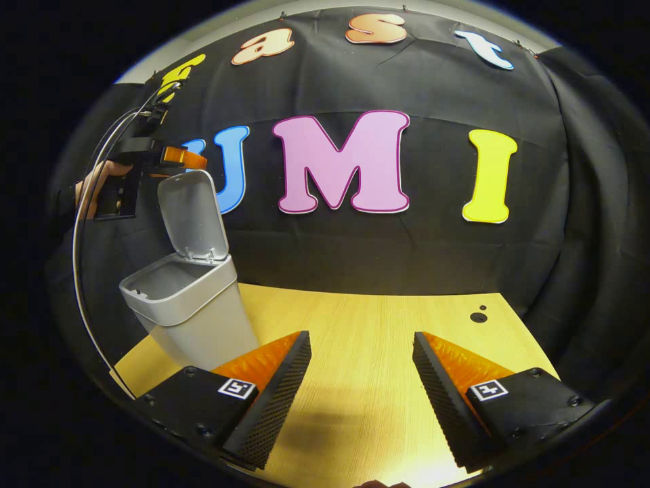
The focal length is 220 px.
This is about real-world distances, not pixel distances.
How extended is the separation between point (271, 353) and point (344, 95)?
611 millimetres

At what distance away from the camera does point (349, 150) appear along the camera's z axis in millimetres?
486

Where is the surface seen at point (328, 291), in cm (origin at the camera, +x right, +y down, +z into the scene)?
(1.0, 18.1, 72.0)

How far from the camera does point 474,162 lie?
426mm

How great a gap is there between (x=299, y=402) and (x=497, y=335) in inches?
22.01

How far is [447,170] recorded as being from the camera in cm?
45.4

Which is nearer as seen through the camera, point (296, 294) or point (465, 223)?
point (465, 223)

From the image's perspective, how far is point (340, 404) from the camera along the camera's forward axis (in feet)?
1.04

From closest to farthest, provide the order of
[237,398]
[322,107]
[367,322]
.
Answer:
[237,398] → [322,107] → [367,322]

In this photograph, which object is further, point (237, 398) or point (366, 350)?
point (366, 350)

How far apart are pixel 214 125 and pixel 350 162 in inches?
18.75

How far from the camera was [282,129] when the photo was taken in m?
0.50

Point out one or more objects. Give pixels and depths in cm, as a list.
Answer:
- wooden desktop (367,318): 58.7 cm
- bin (190,305): 27.2 cm

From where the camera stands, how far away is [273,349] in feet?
0.39

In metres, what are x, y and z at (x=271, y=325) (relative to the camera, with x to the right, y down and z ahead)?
(-0.166, 0.268, 0.584)

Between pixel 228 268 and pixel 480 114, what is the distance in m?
0.74

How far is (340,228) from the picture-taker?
0.59 m

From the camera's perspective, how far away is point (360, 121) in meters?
0.45
